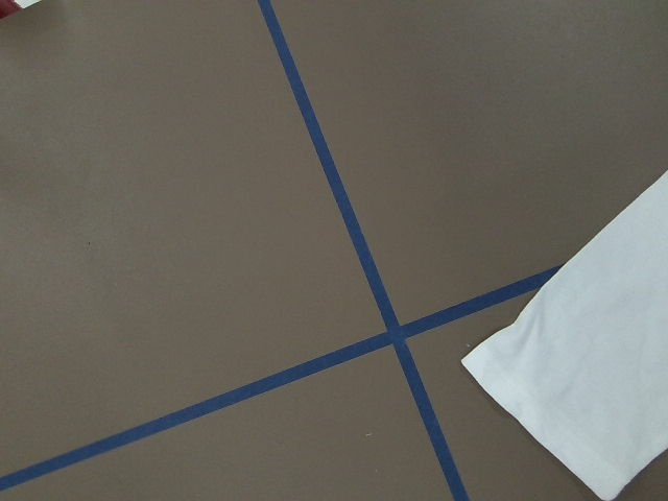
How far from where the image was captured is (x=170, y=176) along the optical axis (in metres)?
0.41

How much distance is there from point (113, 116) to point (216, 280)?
0.572ft

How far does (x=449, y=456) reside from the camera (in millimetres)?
348

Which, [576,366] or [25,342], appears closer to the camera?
[576,366]

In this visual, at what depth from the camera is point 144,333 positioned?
386 millimetres

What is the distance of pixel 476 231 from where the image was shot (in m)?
0.37

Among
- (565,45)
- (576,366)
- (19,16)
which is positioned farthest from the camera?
(19,16)

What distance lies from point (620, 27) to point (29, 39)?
1.675 ft

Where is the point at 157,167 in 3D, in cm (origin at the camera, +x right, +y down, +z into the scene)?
(-14.9, -7.2, 40.8)

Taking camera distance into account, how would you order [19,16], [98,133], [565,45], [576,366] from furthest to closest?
[19,16], [98,133], [565,45], [576,366]

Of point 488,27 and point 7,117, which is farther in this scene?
point 7,117

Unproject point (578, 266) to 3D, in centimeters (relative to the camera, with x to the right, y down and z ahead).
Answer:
(18.0, 1.0, 35.7)

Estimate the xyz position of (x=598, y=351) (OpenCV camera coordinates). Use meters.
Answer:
(0.189, 0.070, 0.347)

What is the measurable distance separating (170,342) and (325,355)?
0.12m

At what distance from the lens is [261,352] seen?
374 millimetres

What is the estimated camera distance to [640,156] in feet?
1.20

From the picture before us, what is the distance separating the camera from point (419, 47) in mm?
399

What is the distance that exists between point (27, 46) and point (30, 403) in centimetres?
31.7

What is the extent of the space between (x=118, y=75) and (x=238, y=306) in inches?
9.18

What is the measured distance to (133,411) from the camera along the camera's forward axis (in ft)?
1.24

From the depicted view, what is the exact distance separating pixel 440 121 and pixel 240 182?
169mm

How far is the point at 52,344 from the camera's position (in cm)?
39.3

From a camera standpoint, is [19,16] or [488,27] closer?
[488,27]
